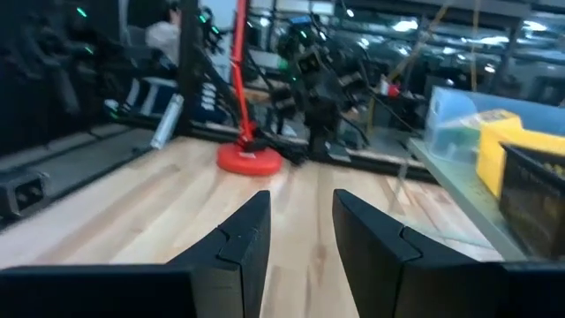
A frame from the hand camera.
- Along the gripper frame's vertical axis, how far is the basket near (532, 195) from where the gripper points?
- down by 2.9 centimeters
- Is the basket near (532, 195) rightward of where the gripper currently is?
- yes
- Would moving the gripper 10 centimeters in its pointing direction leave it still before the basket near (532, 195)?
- no
